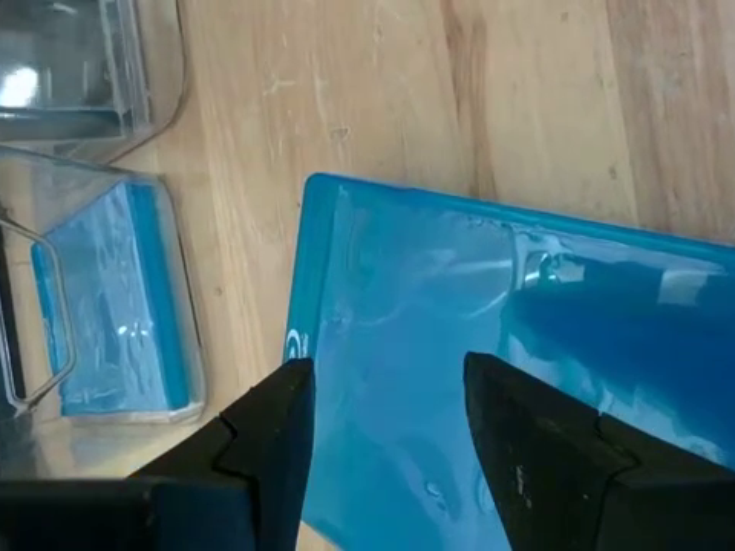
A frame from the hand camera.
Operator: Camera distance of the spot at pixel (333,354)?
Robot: 17.8 cm
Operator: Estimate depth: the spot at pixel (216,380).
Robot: 26.8 cm
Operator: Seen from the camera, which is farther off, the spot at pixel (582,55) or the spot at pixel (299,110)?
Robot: The spot at pixel (299,110)
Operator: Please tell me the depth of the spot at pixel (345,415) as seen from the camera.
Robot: 17.6 cm
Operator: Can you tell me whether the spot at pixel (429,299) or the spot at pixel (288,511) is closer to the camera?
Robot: The spot at pixel (288,511)
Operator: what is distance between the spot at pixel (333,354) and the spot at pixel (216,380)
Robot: 11.8 cm
